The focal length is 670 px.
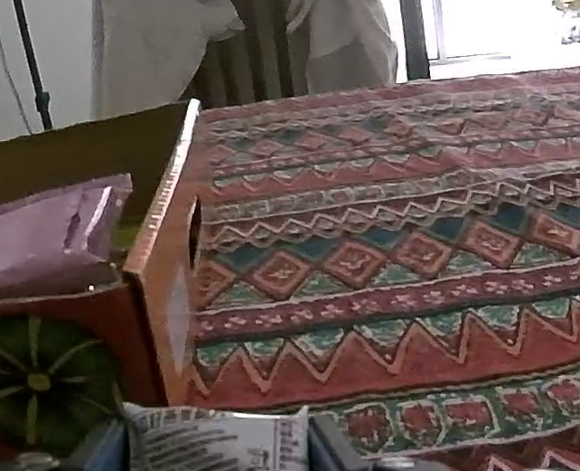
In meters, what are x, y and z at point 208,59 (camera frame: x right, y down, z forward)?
(-0.141, -0.314, 1.162)

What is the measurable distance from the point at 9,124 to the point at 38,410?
6.198 ft

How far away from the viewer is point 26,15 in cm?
177.5

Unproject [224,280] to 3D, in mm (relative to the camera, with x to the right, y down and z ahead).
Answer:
(-32, 22, 330)

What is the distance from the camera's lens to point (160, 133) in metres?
0.39

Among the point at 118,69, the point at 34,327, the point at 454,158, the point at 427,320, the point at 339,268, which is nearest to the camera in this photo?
the point at 34,327

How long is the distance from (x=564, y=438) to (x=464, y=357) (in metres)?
0.06

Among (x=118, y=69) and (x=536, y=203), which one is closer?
(x=536, y=203)

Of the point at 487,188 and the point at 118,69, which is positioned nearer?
the point at 487,188

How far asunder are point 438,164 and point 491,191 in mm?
62

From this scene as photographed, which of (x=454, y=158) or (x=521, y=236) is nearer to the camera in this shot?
(x=521, y=236)

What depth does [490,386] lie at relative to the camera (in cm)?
23.1

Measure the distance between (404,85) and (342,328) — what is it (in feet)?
1.36

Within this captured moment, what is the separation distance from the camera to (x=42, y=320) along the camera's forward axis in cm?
18.6

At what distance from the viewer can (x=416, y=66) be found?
189.7 cm

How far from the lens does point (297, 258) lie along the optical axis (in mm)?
343

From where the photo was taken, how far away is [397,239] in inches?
13.55

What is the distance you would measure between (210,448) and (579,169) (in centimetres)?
34.7

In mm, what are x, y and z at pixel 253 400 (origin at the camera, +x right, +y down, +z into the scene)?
(-13, 60, 242)

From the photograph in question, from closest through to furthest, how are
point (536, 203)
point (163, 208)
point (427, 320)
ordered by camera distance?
1. point (163, 208)
2. point (427, 320)
3. point (536, 203)

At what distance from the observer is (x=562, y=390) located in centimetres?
22.1

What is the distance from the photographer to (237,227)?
386 mm

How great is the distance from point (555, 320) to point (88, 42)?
1.82 m
